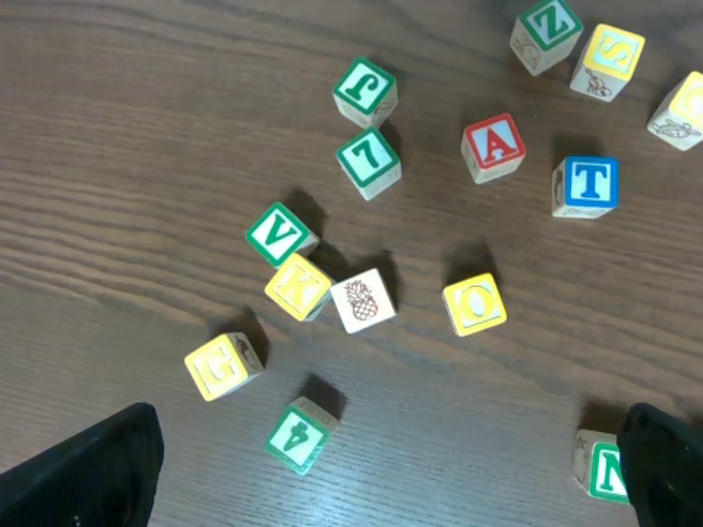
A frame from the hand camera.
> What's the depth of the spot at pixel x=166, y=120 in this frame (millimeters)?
347
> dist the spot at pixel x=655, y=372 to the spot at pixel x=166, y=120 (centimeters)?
36.6
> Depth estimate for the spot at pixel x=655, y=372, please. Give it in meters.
0.278
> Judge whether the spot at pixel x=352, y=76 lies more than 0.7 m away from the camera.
no
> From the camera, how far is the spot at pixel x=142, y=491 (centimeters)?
9.4
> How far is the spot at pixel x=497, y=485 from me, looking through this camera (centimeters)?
28.4
